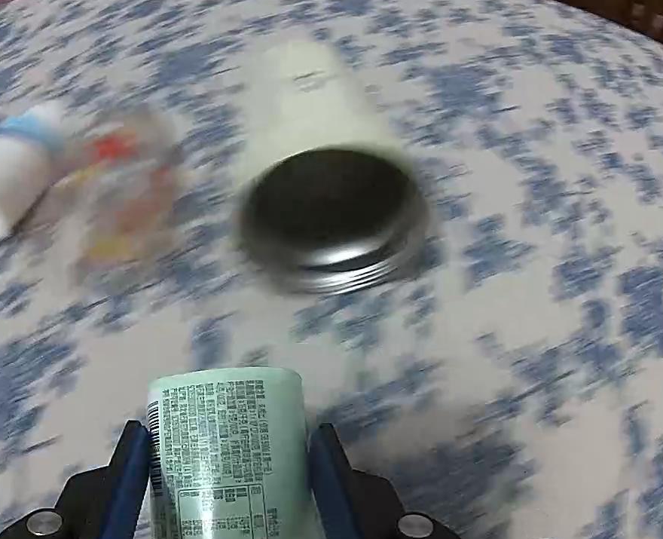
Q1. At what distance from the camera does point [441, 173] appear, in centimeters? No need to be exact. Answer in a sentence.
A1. The camera is separated from point [441, 173] by 29 centimeters.

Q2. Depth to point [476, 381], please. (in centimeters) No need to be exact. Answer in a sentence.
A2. Along the camera's viewing axis, point [476, 381] is 21 centimeters out.

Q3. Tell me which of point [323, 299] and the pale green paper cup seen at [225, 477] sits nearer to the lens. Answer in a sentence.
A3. Between point [323, 299] and the pale green paper cup seen at [225, 477], the one that comes first in depth is the pale green paper cup seen at [225, 477].

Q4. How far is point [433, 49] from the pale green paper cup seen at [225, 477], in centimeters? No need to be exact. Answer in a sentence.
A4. The real-world distance between point [433, 49] and the pale green paper cup seen at [225, 477] is approximately 39 centimeters.

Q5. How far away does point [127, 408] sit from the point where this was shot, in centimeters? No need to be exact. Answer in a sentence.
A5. The estimated depth of point [127, 408] from the camera is 20 centimeters.

